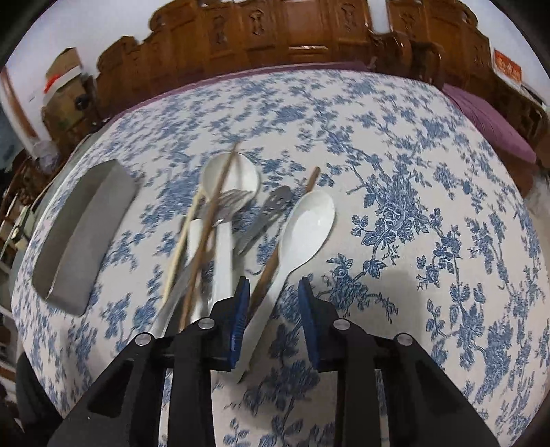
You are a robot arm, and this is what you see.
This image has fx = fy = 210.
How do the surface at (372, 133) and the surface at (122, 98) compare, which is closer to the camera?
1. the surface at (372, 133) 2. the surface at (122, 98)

1.

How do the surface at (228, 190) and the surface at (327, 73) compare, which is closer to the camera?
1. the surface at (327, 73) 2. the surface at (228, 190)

2.

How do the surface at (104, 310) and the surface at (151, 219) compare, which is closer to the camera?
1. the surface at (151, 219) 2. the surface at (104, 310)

2.

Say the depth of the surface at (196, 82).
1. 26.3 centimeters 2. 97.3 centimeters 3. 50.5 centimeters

2.

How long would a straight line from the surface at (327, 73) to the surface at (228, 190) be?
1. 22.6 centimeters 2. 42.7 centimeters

2.

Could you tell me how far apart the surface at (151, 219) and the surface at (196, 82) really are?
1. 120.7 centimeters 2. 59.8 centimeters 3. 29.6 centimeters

1.

